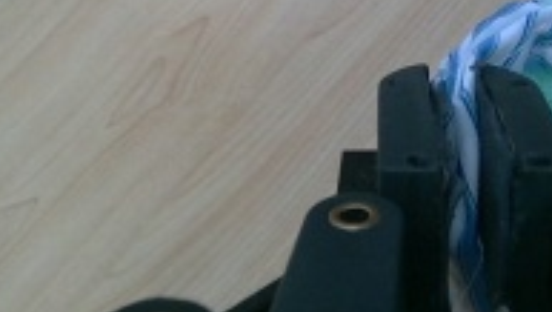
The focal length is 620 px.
* **the point at [255, 4] z distance from camera:** 272 millimeters
* **range to the point at [350, 241]:** 67 millimeters
* **depth excess of the point at [138, 150] over the point at [433, 158]:** 185 millimeters
* **distance from camera to the point at [204, 207]:** 240 millimeters
* **3D distance between the point at [255, 4] and the point at [138, 150]:** 78 millimeters
* **distance from camera to the point at [387, 167]:** 76 millimeters
* **range to the point at [476, 176]:** 88 millimeters
